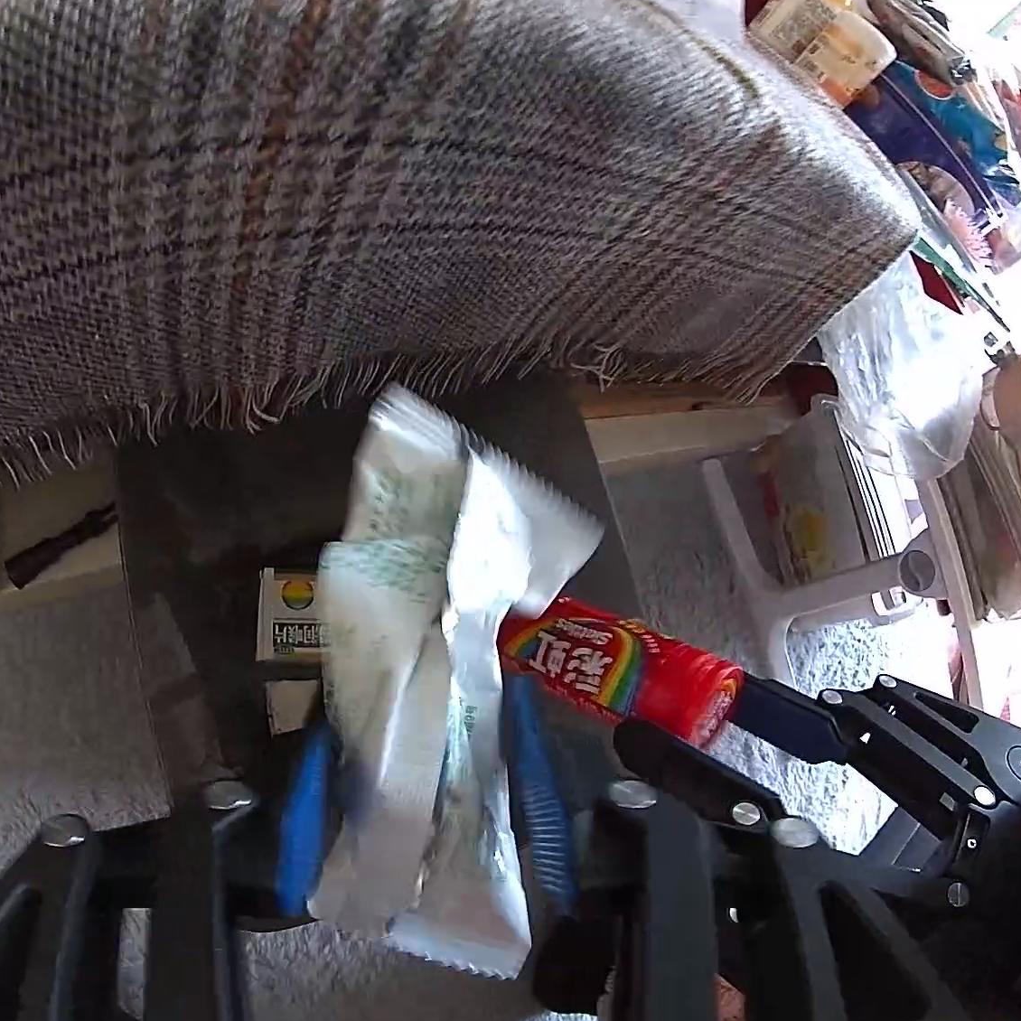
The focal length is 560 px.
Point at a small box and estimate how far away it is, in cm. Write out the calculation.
Position in the image: (288, 626)
Edge pixels: (289, 662), (293, 571)
Size in the image = sqrt((293 - 289)^2 + (662 - 571)^2) = 91 px
Physical size ≈ 3.0 cm
Distance = focal length * physical size / size in the image = 560 * 3.0 / 91 = 18.5 cm
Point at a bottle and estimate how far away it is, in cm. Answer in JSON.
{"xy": [594, 660], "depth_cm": 15.6}
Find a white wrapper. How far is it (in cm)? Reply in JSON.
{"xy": [414, 744], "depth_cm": 9.7}
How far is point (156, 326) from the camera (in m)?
0.116
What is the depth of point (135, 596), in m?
0.161
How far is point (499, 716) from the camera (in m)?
0.106
